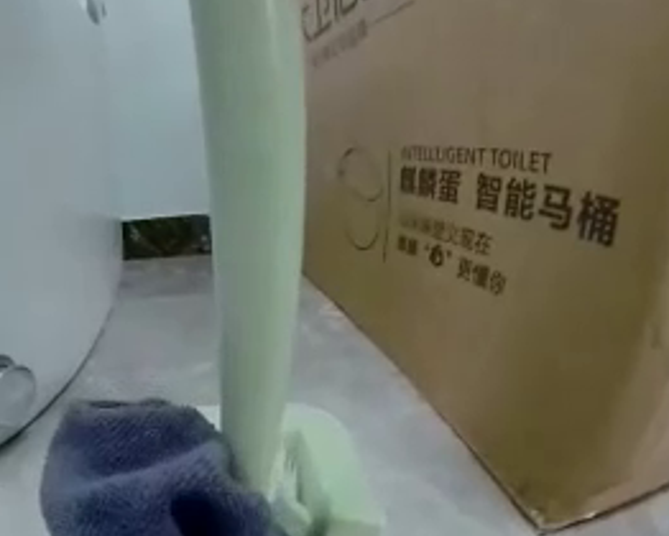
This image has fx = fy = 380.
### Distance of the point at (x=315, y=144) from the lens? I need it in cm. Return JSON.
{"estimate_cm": 62.9}

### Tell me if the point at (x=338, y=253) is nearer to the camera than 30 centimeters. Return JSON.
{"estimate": false}

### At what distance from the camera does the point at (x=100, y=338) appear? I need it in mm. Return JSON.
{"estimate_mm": 417}

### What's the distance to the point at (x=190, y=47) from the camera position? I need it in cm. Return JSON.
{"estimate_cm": 76.5}

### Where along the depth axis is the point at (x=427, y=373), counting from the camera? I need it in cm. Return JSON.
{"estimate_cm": 38.0}

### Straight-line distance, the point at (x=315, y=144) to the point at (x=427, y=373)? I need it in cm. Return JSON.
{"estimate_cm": 39.8}

